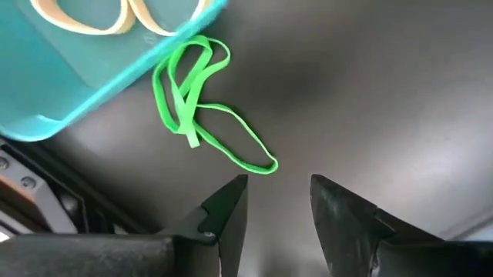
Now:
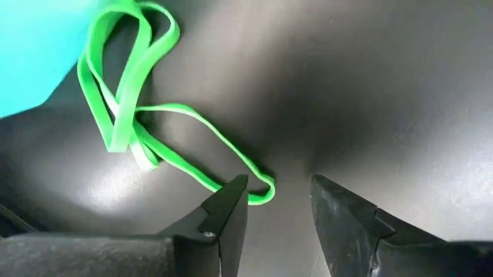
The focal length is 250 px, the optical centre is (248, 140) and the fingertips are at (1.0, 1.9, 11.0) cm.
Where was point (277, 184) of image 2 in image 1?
[280, 161]
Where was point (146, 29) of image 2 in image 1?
[208, 56]
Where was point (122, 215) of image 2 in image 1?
[168, 182]
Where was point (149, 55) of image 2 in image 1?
[205, 73]
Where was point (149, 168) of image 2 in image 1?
[195, 146]
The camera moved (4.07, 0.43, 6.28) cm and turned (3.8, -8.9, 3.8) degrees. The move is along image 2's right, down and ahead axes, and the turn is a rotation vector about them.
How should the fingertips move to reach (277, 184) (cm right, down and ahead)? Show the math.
Match in image 1: (280, 161)
Lens distortion: small
With the camera's turn undone = (280, 161) rotated by (-3.8, 8.9, -3.8) degrees = (323, 175)
Disparity in x = 323 - 277 = 46 px
Pixels from centre = 323 - 248 = 75 px
Depth = (focal length × move right - pixels from centre × move ahead) / disparity = (250 × 4.07 - 75 × 6.28) / 46 = (1017.5 - 471) / 46 = 546.5 / 46 = 11.9 cm
Right of the camera = (x - centre x) × depth / focal length = (277 - 248) × 11.9 / 250 = 1.4 cm
Down from the camera = (y - centre y) × depth / focal length = (184 - 140) × 11.9 / 250 = 2.1 cm
From the fingertips = (right, down, depth) - fingertips = (1.4, 2.1, 11.9) - (1.0, 1.9, 11.0) = (0.4, 0.2, 0.9) cm
If I closed now, would that point be between the fingertips? maybe
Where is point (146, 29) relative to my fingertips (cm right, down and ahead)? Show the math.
Match in image 1: (208, 56)
Lens distortion: small
With the camera's turn undone = (208, 56) rotated by (-3.8, 8.9, -3.8) degrees = (243, 77)
Disparity in x = 243 - 146 = 97 px
Pixels from centre = 243 - 248 = -5 px
Depth = (focal length × move right - pixels from centre × move ahead) / disparity = (250 × 4.07 - (-5) × 6.28) / 97 = (1017.5 - (-31.4)) / 97 = 1048.9 / 97 = 10.8 cm
Right of the camera = (x - centre x) × depth / focal length = (146 - 248) × 10.8 / 250 = -4.4 cm
Down from the camera = (y - centre y) × depth / focal length = (29 - 140) × 10.8 / 250 = -4.8 cm
From the fingertips = (right, down, depth) - fingertips = (-4.4, -4.8, 10.8) - (1.0, 1.9, 11.0) = (-5.4, -6.7, -0.2) cm
If I closed now, would that point be between the fingertips? no
